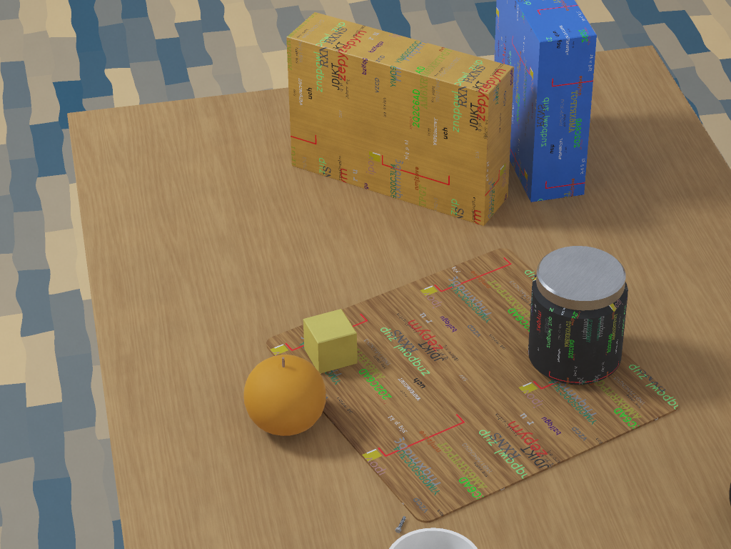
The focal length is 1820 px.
Input: From where this photo was taken, how far away is the jar near (577, 315)? Give it in metres. A rough figure will do. Tell me briefly.
Output: 1.7 m, roughly.
Input: From where this photo was taken, how far away is the cube near (330, 341)? Give it in metres. A rough figure will do. Tell me briefly.
Output: 1.7 m, roughly.
Input: From where this photo was taken, how far away is the box near (547, 92)? Give it in metres. A rough figure will do. Tell me briefly.
Output: 1.9 m, roughly.
Input: From where this photo was taken, how far away is the spot at pixel (478, 48)? Give it in metres. A rough figure will do. Tell me briefly.
Output: 3.7 m, roughly.
Input: From where this photo was taken, how far away is the spot at pixel (730, 126)? Give it in metres. A rough figure will do. Tell me briefly.
Output: 3.5 m, roughly.
